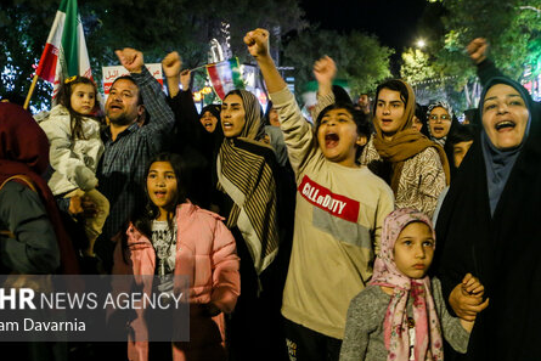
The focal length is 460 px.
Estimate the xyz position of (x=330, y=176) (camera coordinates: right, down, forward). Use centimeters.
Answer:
(38, -2, 289)

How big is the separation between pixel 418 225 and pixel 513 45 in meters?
17.9

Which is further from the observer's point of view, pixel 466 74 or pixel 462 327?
pixel 466 74

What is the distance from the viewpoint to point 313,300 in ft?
9.37

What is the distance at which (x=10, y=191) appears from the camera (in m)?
2.69

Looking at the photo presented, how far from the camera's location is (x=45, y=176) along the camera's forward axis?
450cm

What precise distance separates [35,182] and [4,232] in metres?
0.32

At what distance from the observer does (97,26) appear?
15.8 metres

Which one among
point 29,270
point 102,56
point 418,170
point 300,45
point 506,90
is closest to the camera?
point 506,90

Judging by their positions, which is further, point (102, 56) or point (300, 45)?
point (300, 45)

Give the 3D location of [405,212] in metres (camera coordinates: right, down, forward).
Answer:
(0.73, 0.17, 2.43)

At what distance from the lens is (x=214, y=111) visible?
555 cm

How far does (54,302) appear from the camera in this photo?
299 cm

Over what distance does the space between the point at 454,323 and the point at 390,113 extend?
1.74m

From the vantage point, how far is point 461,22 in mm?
21018

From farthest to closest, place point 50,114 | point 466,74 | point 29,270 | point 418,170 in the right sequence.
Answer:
1. point 466,74
2. point 50,114
3. point 418,170
4. point 29,270

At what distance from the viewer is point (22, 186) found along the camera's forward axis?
8.89 ft

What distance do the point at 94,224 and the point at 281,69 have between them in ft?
145

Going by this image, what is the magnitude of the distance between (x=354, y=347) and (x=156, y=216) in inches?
65.2

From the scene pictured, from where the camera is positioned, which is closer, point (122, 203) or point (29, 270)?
point (29, 270)

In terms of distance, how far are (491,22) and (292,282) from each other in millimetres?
18031

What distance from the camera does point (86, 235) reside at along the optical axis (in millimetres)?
3985

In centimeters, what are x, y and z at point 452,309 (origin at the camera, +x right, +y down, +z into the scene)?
(94, 66, 234)
